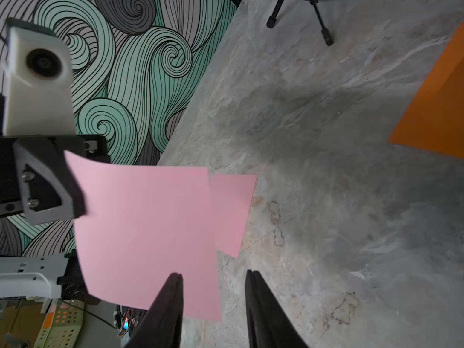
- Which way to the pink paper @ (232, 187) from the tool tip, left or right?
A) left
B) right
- B
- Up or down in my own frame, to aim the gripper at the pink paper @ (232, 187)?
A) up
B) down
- B
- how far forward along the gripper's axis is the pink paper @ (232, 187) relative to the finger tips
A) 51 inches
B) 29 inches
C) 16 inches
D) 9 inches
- D
